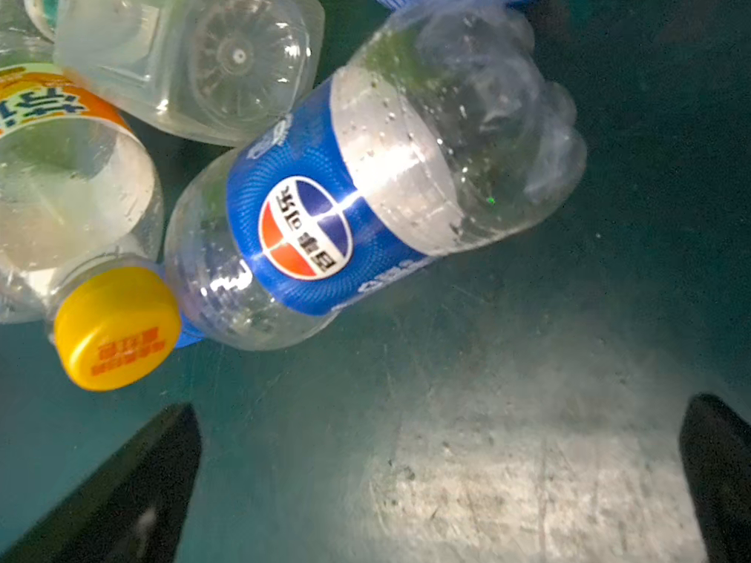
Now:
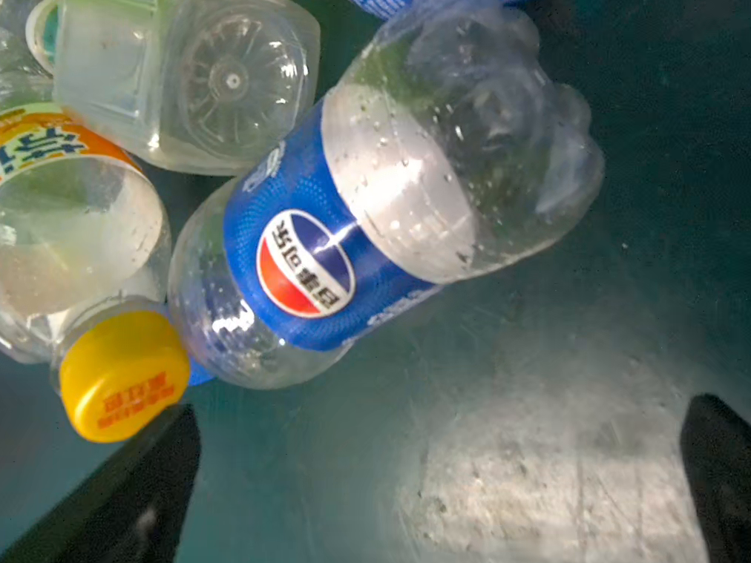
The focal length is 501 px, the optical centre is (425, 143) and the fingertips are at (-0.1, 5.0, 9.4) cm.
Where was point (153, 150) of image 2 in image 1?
[160, 114]
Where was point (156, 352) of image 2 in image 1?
[151, 307]
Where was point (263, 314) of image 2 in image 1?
[261, 275]
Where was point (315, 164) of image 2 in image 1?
[322, 135]
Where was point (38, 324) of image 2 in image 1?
[31, 276]
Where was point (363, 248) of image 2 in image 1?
[363, 215]
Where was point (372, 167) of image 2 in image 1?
[379, 139]
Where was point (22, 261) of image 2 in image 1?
[20, 213]
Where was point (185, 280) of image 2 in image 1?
[185, 239]
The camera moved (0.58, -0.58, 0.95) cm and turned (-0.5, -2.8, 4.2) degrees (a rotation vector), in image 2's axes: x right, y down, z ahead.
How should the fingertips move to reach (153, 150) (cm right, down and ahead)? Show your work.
In image 1: (160, 114)
Lens distortion: small
Without the rotation = (160, 114) rotated by (0.5, 2.8, -4.2) degrees = (189, 129)
Disparity in x = 189 - 153 = 36 px
Pixels from centre = 189 - 425 = -236 px
Depth = (focal length × move right - pixels from centre × move ahead) / disparity = (501 × 0.58 - (-236) × 0.95) / 36 = (290.58 - (-224.2)) / 36 = 514.78 / 36 = 14.3 cm
Right of the camera = (x - centre x) × depth / focal length = (153 - 425) × 14.3 / 501 = -7.8 cm
Down from the camera = (y - centre y) × depth / focal length = (150 - 143) × 14.3 / 501 = 0.2 cm
From the fingertips = (right, down, depth) - fingertips = (-7.8, 0.2, 14.3) - (-0.1, 5.0, 9.4) = (-7.7, -4.8, 4.9) cm
Is that point where the fingertips would close? no
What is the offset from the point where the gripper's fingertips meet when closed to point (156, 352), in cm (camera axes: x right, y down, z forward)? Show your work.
In image 1: (151, 307)
Lens distortion: small
Without the rotation = (151, 307) rotated by (0.5, 2.8, -4.2) degrees = (195, 316)
Disparity in x = 195 - 156 = 39 px
Pixels from centre = 195 - 425 = -230 px
Depth = (focal length × move right - pixels from centre × move ahead) / disparity = (501 × 0.58 - (-230) × 0.95) / 39 = (290.58 - (-218.5)) / 39 = 509.08 / 39 = 13.1 cm
Right of the camera ≈ -7.0 cm
Down from the camera ≈ 5.1 cm
From the fingertips = (right, down, depth) - fingertips = (-7.0, 5.1, 13.1) - (-0.1, 5.0, 9.4) = (-6.9, 0.1, 3.7) cm
Is that point where the fingertips would close? no
